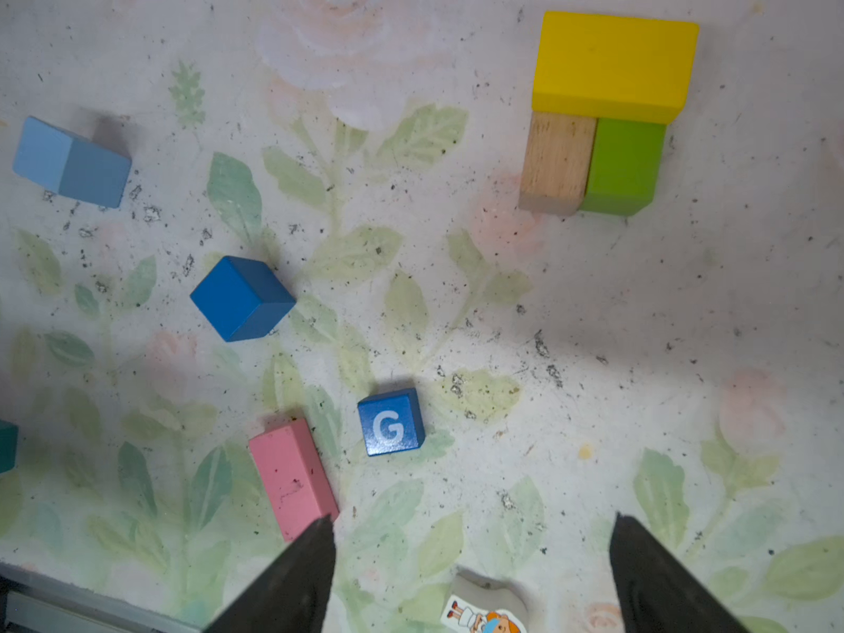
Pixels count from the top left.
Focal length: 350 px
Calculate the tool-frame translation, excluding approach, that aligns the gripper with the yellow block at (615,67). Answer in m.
right: 0.058 meters / up: 0.112 meters
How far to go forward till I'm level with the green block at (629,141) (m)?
0.111 meters
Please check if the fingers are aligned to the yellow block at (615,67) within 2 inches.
no
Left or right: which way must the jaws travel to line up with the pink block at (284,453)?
left
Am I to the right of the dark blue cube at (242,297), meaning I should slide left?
yes
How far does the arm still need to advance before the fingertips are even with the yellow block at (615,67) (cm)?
10.6 centimeters
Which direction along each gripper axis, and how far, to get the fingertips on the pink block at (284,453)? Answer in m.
left: 0.105 meters / down: 0.060 meters / forward: 0.091 meters
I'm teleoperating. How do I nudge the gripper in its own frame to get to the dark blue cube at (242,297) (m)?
left: 0.115 meters / up: 0.022 meters / forward: 0.109 meters
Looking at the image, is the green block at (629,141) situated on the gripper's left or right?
right
